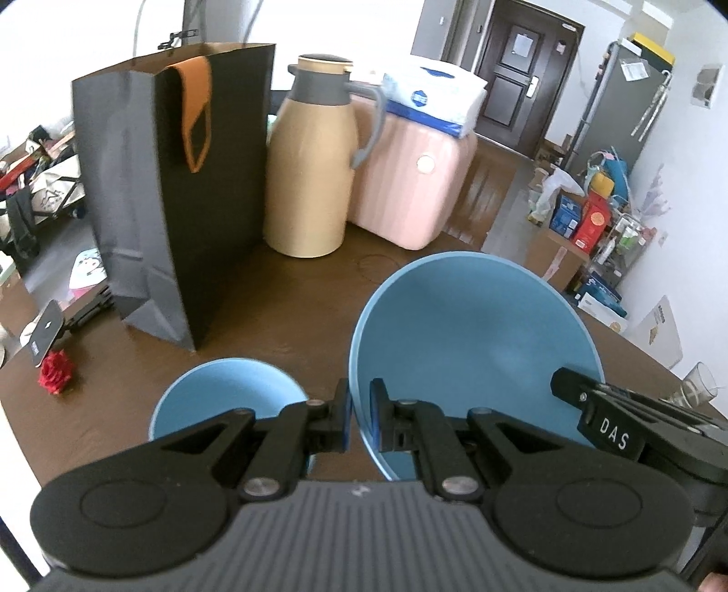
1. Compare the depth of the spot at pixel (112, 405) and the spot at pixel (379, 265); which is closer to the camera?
spot at pixel (112, 405)
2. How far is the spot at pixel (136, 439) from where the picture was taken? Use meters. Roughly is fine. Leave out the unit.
0.30
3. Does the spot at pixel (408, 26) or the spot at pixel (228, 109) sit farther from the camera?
spot at pixel (408, 26)
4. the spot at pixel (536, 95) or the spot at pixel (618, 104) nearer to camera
spot at pixel (618, 104)
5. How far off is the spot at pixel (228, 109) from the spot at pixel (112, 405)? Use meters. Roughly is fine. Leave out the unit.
0.37
